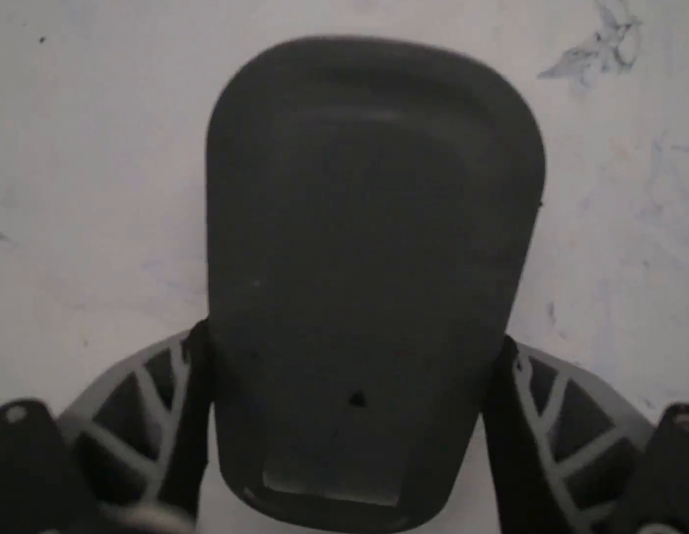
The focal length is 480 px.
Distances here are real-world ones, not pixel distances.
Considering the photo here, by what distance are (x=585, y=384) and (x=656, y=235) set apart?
39 mm

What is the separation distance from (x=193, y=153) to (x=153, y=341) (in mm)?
59

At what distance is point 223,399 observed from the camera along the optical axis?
11.2 cm

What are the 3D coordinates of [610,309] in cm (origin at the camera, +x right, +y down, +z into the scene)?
(6.4, 1.1, 11.2)

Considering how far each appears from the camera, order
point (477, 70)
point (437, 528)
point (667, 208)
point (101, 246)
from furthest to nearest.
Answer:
point (437, 528) → point (101, 246) → point (667, 208) → point (477, 70)

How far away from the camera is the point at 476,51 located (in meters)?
0.088

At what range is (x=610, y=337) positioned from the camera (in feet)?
0.379

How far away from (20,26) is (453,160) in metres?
0.103

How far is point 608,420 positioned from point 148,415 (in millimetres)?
80

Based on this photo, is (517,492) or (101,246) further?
(101,246)

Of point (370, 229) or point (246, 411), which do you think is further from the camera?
point (246, 411)

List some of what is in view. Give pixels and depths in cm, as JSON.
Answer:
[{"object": "dark grey eraser", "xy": [373, 279], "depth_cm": 9.2}]

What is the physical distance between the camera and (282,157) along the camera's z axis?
8.2cm

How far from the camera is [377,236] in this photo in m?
0.088

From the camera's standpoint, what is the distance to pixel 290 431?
11.2 cm

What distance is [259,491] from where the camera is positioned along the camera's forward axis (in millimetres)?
123

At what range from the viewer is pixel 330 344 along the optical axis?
0.326 feet

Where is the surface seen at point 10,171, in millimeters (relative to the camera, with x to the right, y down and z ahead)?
(-88, -24, 117)
